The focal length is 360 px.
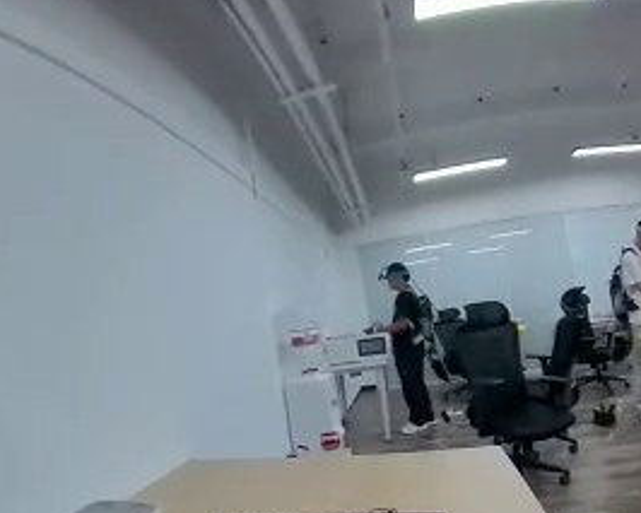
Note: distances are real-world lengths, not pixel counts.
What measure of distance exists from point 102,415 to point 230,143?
6.242ft

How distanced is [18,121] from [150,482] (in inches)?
42.95

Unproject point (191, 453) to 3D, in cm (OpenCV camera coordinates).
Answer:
(-43.5, 67.6, 107.6)

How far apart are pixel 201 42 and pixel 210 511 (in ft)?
8.63

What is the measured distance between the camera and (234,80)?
9.149 ft

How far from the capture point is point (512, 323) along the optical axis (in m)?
2.39

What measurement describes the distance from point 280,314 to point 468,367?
3.982ft

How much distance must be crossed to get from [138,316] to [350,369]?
245.4 cm

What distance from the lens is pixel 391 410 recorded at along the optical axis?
402.7 cm

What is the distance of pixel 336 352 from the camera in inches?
131.13

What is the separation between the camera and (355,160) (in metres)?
5.62

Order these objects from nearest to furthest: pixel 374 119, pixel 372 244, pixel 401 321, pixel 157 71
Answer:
pixel 157 71, pixel 401 321, pixel 374 119, pixel 372 244

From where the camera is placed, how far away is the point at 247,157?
2550mm

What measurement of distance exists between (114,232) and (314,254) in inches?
115.27

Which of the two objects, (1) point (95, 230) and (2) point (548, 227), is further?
(2) point (548, 227)

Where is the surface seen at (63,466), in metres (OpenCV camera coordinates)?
(-0.574, 0.447, 0.588)

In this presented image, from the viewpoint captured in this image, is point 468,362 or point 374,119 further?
point 374,119

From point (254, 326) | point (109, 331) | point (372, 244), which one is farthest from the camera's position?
point (372, 244)

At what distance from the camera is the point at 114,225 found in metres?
1.04

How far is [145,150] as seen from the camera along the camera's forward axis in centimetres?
133.8

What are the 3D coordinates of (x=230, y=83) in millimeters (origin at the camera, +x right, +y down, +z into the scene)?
(-592, -1284, 2650)

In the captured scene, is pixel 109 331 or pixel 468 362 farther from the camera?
pixel 468 362

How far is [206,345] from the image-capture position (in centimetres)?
139.0
